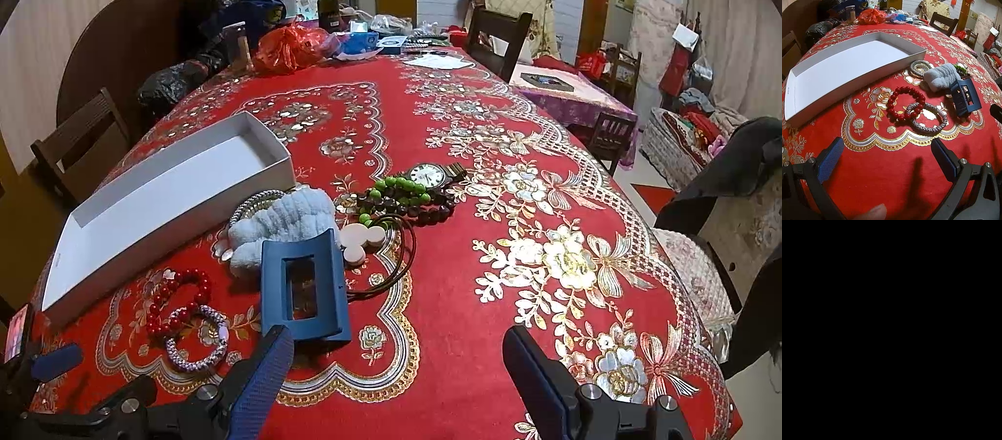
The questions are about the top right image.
Comparing the surface at [935, 126] and the white box at [848, 67], the smaller distance from the camera belongs to the surface at [935, 126].
Of the surface at [824, 79] and the surface at [863, 111], the more remote from the camera is the surface at [824, 79].
Comparing how far the surface at [818, 45] and the surface at [854, 24] are from the camera, the farther is the surface at [854, 24].
From the look of it, the surface at [925, 179] is 109 millimeters from the camera.
The distance separating the surface at [863, 111] and the white box at [848, 67] is roughly 134 millimeters.
The estimated depth of the surface at [880, 150] from the camera is 129 millimeters.
A straight line from the surface at [925, 179] to the surface at [935, 126] would be 81 millimeters long.
